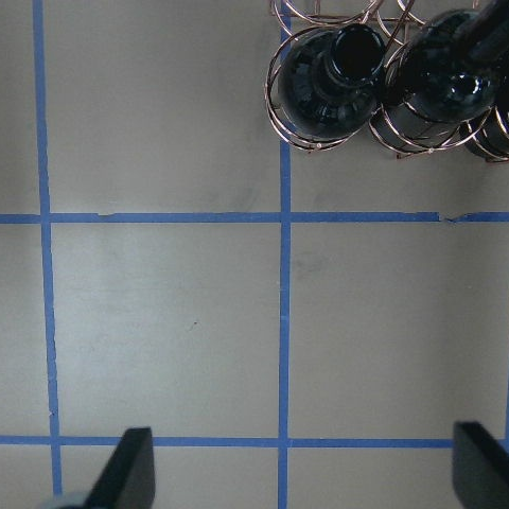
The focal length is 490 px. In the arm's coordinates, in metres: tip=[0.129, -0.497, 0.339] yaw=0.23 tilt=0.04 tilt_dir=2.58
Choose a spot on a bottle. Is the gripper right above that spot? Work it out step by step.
Bottle: pixel (453, 71)
Where the gripper would land: (285, 290)
Offset right in the picture ≈ 0.105 m
Offset up in the picture ≈ 0.161 m
Picture right, in the arm's axes = (cos(yaw), sin(yaw)) = (cos(0.23), sin(0.23)) = (0.974, 0.228)
Picture up, in the arm's axes = (-sin(yaw), cos(yaw)) = (-0.228, 0.974)
Move = offset right × picture right + offset up × picture up = 0.105 × (0.974, 0.228) + 0.161 × (-0.228, 0.974) = (0.066, 0.181) m
Goal = tip + move = (0.129, -0.497) + (0.066, 0.181) = (0.195, -0.316) m
Distance to move = √(0.066² + 0.181²) = 0.193 m
Lined up (within 0.02 m)? 0.193 ≥ 0.02, so no
